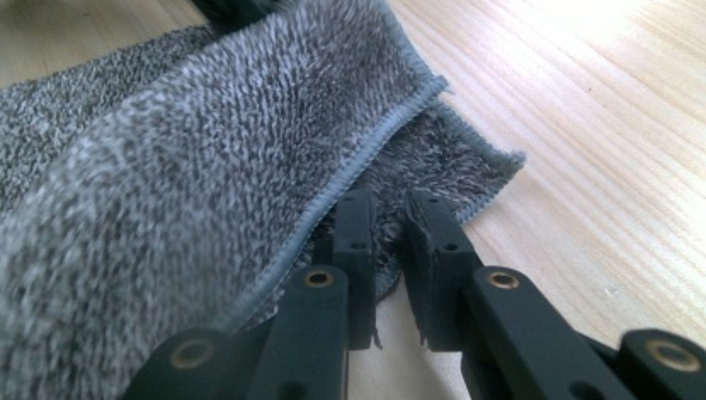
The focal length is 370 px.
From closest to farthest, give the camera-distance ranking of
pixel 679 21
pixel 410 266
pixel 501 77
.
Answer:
pixel 410 266 < pixel 501 77 < pixel 679 21

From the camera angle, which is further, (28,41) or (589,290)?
(28,41)

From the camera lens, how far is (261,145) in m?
0.099

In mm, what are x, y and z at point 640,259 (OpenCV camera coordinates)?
(88, 18, 113)

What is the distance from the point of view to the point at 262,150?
0.099 meters

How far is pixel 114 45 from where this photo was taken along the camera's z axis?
161mm

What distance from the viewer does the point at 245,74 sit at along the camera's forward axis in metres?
0.102

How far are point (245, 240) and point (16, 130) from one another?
0.314 feet

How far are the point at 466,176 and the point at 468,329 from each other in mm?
55

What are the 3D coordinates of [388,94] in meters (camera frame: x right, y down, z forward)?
(0.011, -0.033, 0.116)

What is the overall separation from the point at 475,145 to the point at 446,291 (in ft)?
0.188

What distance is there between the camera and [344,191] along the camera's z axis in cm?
10.1

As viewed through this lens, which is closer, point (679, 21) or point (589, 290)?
point (589, 290)

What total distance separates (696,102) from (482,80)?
0.086 m

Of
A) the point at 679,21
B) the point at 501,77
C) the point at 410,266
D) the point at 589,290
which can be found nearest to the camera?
the point at 410,266

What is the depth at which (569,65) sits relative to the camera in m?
0.158

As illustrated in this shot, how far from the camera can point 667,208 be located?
12.2 cm

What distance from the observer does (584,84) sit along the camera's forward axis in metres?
0.152

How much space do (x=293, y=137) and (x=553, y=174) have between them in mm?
91

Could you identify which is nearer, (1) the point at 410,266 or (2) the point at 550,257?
(1) the point at 410,266

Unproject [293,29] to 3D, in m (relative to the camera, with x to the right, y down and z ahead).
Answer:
(-0.017, -0.049, 0.107)

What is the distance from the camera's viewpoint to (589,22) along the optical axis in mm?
173

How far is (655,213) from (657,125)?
1.68 inches
